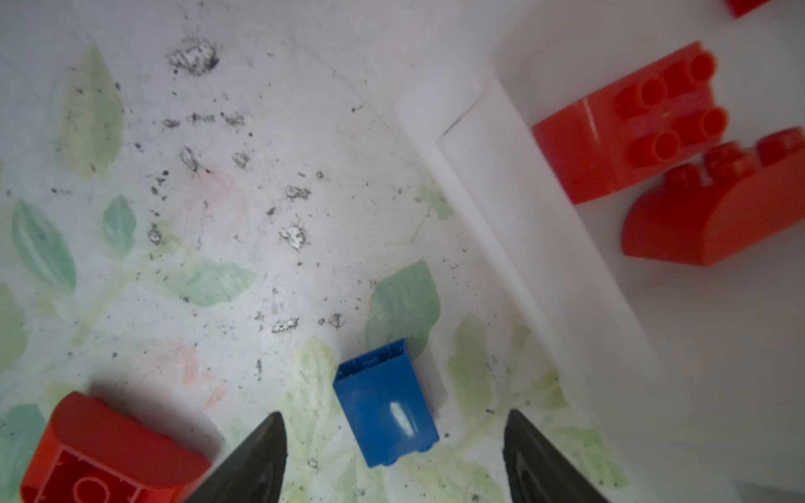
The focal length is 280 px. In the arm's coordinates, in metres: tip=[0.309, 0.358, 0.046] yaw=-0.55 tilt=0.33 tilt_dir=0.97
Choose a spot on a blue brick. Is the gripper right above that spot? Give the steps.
Blue brick: pixel (387, 402)
Spot straight below the gripper: (396, 384)
Error right in the image ≈ -0.004 m
Error up in the image ≈ -0.007 m
Image right, in the arm's axes = (cos(yaw), sin(yaw)) = (cos(-0.55), sin(-0.55)) = (0.853, -0.523)
Image up, in the arm's axes = (-sin(yaw), cos(yaw)) = (0.523, 0.853)
Move = error right × image right + error up × image up = -0.004 × (0.853, -0.523) + (-0.007) × (0.523, 0.853) = (-0.007, -0.004) m
Goal = tip + move = (0.309, 0.358) + (-0.007, -0.004) = (0.302, 0.354) m
Length of the move = √((-0.007)² + (-0.004)²) = 0.008 m
Lined up (within 0.02 m)? 0.008 < 0.02, so yes
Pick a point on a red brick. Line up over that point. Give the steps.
Red brick: pixel (109, 452)
Spot straight below the gripper: (396, 384)
Error right in the image ≈ -0.116 m
Error up in the image ≈ -0.024 m
Image right, in the arm's axes = (cos(yaw), sin(yaw)) = (cos(-0.55), sin(-0.55)) = (0.853, -0.523)
Image up, in the arm's axes = (-sin(yaw), cos(yaw)) = (0.523, 0.853)
Move = error right × image right + error up × image up = -0.116 × (0.853, -0.523) + (-0.024) × (0.523, 0.853) = (-0.112, 0.040) m
Goal = tip + move = (0.309, 0.358) + (-0.112, 0.040) = (0.197, 0.398) m
Length of the move = √((-0.112)² + 0.040²) = 0.119 m
Already lined up (within 0.02 m)? 0.119 ≥ 0.02, so no
